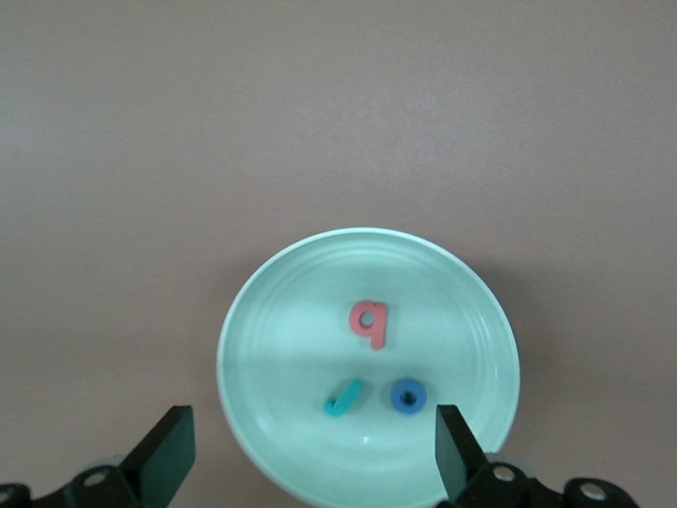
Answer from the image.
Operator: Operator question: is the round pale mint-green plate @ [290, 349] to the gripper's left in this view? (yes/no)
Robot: yes
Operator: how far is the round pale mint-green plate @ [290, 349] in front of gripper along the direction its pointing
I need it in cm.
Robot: 12.6 cm
